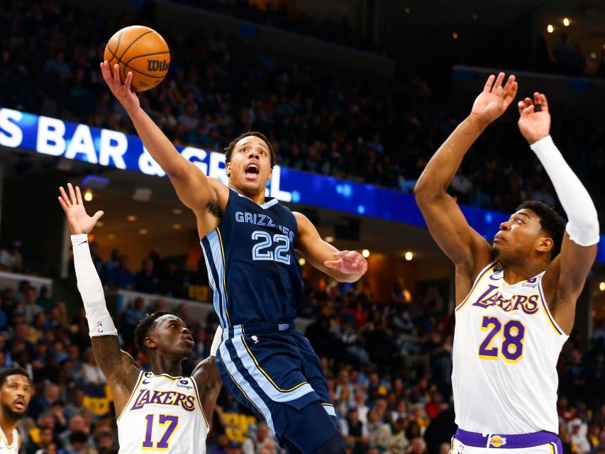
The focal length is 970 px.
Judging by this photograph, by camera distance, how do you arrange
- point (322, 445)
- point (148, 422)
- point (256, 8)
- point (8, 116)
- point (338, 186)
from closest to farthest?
point (322, 445)
point (148, 422)
point (8, 116)
point (338, 186)
point (256, 8)

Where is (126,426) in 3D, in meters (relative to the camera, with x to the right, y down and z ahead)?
(-1.02, 1.16, 5.66)

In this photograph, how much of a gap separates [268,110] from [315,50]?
6.38 meters

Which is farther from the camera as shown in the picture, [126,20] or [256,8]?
[256,8]

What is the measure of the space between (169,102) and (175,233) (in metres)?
8.01

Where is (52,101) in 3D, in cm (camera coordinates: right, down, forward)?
(-423, -211, 1638)

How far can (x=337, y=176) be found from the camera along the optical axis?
20.1 m

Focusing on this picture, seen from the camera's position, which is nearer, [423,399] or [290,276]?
[290,276]

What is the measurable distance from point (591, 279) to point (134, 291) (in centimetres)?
1383

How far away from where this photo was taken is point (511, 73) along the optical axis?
28.0 metres

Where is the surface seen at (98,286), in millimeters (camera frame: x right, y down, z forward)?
(-1206, 355, 5749)

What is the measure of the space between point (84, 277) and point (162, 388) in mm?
801

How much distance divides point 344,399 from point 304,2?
54.9 feet

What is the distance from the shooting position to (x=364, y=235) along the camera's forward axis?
24393 mm

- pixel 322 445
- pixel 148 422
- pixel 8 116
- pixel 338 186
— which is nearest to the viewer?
pixel 322 445

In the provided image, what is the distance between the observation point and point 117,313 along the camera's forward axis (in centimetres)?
1695

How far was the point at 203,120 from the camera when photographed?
1925cm

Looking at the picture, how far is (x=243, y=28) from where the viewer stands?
25.7 meters

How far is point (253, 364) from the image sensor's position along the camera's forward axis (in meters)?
4.79

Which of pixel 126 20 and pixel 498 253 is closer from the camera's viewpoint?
pixel 498 253

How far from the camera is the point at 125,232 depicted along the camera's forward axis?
26.8 metres

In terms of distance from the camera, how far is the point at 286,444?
15.9 ft

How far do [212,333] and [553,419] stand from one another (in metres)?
11.8
